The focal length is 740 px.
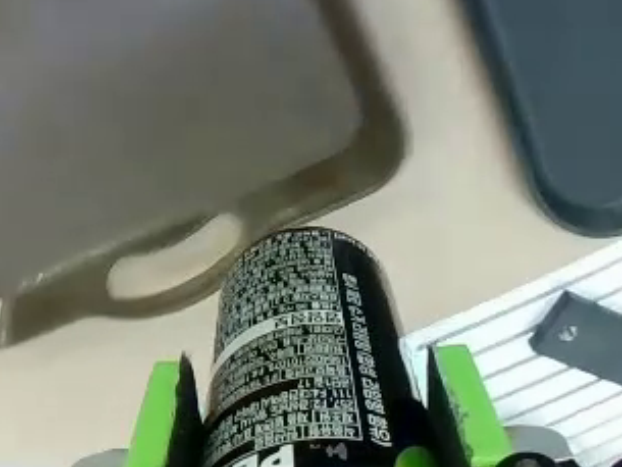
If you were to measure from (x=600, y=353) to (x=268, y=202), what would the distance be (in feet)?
1.31

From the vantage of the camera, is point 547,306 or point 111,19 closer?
point 111,19

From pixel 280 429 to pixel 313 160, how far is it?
0.848 ft

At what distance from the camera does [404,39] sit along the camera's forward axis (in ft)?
1.19

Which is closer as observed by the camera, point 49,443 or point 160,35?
point 160,35

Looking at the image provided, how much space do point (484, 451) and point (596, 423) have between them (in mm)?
634

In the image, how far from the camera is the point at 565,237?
0.42 meters

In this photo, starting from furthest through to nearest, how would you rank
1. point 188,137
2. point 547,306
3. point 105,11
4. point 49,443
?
1. point 547,306
2. point 49,443
3. point 188,137
4. point 105,11

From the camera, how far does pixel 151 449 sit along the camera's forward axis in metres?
0.14

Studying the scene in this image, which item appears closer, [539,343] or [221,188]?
[221,188]

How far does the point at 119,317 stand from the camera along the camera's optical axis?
39.7cm

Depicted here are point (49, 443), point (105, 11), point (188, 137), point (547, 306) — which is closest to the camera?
point (105, 11)

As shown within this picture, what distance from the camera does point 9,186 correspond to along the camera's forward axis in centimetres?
38.8

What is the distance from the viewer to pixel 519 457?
0.13 meters

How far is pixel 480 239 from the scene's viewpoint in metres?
0.42

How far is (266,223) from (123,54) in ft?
0.38

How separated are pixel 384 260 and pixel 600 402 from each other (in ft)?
1.26

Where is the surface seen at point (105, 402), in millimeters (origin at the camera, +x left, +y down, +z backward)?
(133, 112, -464)

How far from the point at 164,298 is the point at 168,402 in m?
0.24

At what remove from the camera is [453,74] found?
1.220 ft

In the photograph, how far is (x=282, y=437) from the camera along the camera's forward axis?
139mm

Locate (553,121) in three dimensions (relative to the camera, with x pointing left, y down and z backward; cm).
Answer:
(-13.3, -5.9, -38.5)

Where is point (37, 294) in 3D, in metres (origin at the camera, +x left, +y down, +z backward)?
(0.161, 0.038, -0.418)
